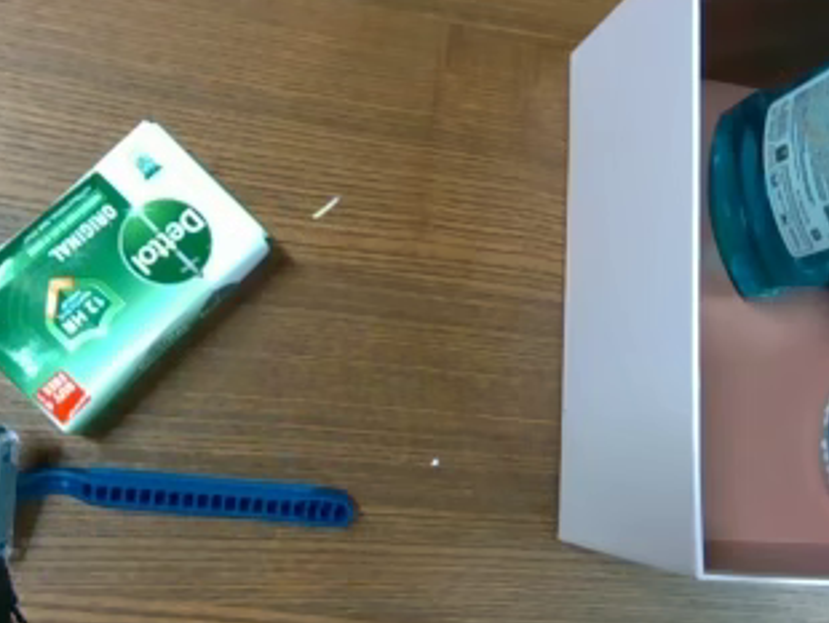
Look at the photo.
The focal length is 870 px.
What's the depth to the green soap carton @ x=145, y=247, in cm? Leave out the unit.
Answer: 26.7
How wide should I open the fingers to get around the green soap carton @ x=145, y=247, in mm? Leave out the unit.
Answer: 54
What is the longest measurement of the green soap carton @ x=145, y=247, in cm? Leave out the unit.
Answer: 8.4
